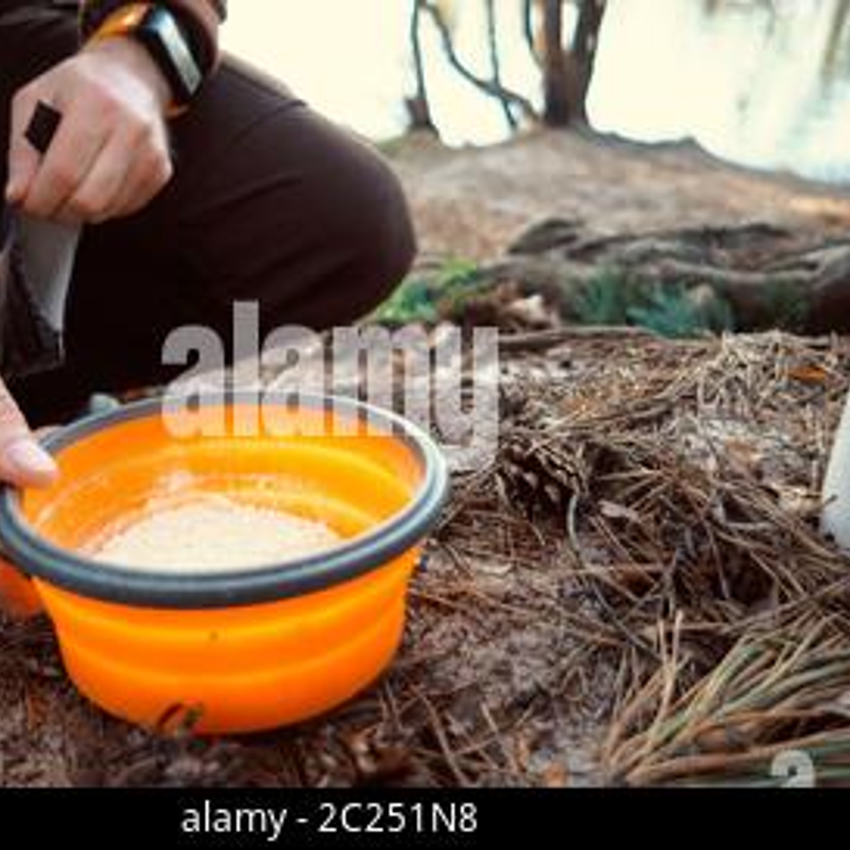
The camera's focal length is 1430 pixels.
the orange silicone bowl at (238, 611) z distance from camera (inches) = 18
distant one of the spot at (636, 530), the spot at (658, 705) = spot at (636, 530)
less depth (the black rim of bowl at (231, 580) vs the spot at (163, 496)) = black rim of bowl at (231, 580)
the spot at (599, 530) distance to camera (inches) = 24
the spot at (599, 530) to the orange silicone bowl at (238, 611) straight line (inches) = 8
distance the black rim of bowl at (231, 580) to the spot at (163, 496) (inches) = 6
